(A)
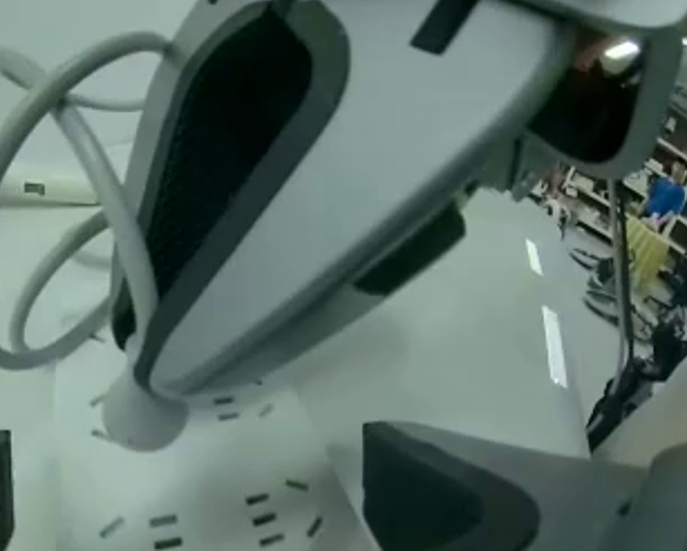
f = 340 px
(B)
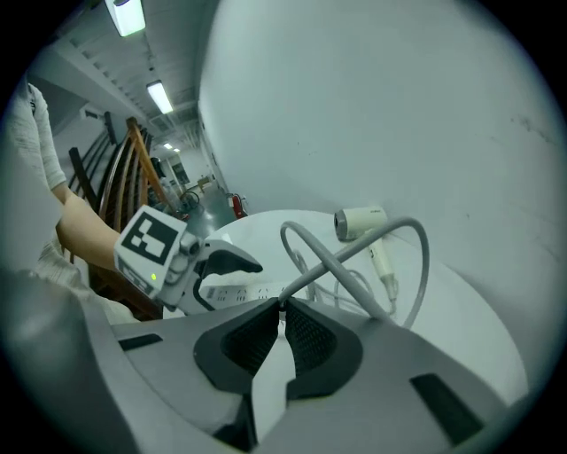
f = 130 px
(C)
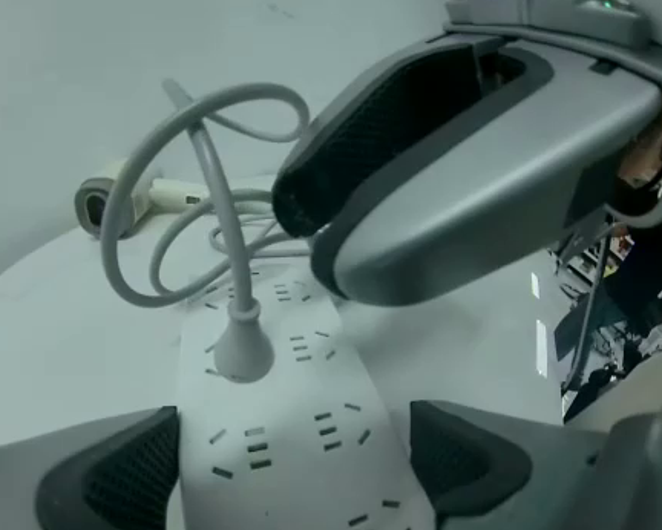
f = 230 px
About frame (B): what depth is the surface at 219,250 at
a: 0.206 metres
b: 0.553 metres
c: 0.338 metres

a

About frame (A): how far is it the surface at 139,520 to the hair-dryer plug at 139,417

0.032 metres

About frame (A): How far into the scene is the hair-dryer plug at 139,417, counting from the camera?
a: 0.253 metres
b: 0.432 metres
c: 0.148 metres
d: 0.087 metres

d

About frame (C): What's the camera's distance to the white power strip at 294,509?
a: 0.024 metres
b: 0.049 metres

b

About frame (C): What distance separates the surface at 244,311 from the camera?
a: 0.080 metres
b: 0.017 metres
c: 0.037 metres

a

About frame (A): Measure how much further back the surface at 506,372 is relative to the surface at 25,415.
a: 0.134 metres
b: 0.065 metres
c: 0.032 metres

a

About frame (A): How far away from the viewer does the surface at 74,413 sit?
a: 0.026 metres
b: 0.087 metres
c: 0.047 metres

b

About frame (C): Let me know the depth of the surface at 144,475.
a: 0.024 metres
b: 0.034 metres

b

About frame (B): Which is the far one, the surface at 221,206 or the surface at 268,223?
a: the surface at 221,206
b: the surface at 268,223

a

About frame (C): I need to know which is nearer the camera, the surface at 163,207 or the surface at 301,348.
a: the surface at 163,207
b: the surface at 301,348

b

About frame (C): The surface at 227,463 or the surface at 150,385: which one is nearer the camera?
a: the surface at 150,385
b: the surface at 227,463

b

